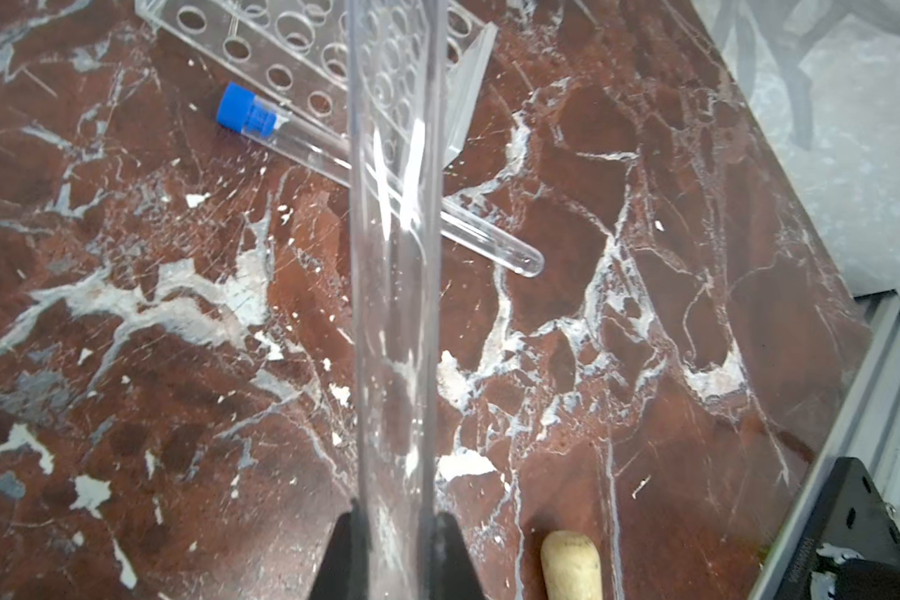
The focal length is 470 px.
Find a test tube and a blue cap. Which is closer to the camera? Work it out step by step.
Test tube: at (320, 149), depth ~ 20.2 cm
Blue cap: at (241, 114), depth ~ 18.1 cm
Compare the depths: 18.1 < 20.2
Closer to the camera: blue cap
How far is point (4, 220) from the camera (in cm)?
14.8
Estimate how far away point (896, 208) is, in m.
0.42
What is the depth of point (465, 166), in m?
0.24
